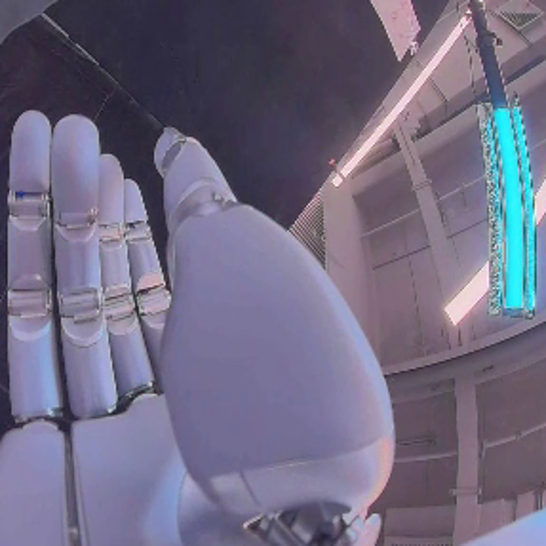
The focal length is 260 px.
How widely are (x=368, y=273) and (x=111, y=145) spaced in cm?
283.9

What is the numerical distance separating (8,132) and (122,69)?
1.417ft

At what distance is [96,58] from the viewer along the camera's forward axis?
596 mm

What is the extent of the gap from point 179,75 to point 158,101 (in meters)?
0.111

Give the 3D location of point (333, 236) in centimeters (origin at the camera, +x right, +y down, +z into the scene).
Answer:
(56.8, -25.7, 237.6)

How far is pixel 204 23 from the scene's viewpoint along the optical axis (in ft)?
2.262

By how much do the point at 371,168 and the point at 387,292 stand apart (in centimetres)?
128.9

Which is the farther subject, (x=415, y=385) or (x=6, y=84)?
(x=415, y=385)

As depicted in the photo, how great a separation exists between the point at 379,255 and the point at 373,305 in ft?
1.548

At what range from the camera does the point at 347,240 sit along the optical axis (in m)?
2.647

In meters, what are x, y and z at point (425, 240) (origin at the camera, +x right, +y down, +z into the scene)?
(1.692, -0.238, 2.643)

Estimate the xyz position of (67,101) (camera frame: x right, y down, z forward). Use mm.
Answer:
(-624, -430, 545)

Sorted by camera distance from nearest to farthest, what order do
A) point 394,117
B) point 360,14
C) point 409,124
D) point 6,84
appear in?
point 6,84, point 360,14, point 394,117, point 409,124

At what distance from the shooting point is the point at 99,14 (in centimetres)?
52.3

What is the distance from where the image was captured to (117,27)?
1.886ft

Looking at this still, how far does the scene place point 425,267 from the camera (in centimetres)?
259.2

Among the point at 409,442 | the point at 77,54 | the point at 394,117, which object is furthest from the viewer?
the point at 394,117

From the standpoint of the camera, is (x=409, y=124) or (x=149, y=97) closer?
(x=149, y=97)

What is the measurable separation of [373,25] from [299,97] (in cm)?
45.1

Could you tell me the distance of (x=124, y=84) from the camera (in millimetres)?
689

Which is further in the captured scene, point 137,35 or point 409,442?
point 409,442

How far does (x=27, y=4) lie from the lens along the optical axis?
0.423 ft

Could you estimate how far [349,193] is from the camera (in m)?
3.078
